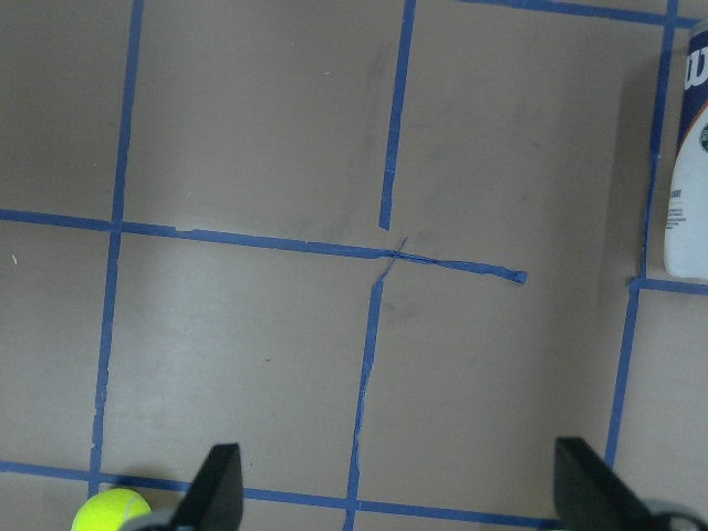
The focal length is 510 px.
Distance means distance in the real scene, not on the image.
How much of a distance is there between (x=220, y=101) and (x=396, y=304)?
0.244 meters

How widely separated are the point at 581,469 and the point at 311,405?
1.230 feet

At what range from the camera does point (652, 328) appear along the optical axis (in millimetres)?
477

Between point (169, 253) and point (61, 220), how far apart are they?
4.06 inches

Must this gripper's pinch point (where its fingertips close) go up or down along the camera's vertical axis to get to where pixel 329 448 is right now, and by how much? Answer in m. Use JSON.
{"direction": "down", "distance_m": 0.113}

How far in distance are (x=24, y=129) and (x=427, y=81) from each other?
366 millimetres

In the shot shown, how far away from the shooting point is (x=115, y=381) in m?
0.478

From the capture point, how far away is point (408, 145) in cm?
46.5

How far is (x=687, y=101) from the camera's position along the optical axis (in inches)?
17.02

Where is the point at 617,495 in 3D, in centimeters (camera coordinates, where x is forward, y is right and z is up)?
(11.3, 5.8, -5.0)

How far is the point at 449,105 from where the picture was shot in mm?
463

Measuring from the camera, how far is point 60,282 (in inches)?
18.56

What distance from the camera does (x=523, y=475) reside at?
1.592 ft

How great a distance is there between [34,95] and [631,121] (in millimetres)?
540

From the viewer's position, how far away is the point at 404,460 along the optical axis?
484 mm

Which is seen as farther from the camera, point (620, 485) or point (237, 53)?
point (237, 53)

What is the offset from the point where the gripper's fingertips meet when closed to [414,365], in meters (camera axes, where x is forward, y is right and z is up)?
(0.318, 0.042, -0.034)

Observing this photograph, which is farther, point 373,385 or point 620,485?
point 373,385

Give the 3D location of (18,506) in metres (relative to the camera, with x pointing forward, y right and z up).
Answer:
(0.485, -0.321, -0.227)

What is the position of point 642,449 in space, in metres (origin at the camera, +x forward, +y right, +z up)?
(0.484, 0.271, -0.173)

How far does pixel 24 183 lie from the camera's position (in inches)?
18.33

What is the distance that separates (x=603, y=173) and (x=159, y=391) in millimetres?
456

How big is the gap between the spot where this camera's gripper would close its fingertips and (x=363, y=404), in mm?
327

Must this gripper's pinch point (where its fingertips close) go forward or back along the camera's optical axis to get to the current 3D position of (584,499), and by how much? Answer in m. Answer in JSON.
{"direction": "back", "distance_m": 0.035}
